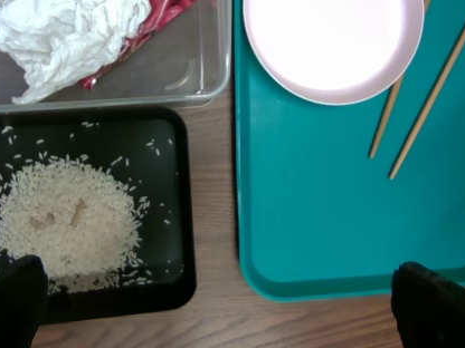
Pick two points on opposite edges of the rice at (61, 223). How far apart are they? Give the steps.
Physical size ≈ 13.6 cm
Edge pixels: (3, 194), (131, 258)
Size in the image = √((131 − 3)² + (258 − 194)²) = 143 px
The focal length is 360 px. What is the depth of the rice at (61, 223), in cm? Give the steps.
Depth = focal length × physical size / size in the image = 360 × 13.6 / 143 = 34.2 cm
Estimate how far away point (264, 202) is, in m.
0.377
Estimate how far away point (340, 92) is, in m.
0.372
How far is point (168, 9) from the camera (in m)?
0.327
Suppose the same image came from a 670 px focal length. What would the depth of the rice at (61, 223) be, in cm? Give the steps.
Depth = focal length × physical size / size in the image = 670 × 13.6 / 143 = 63.7 cm
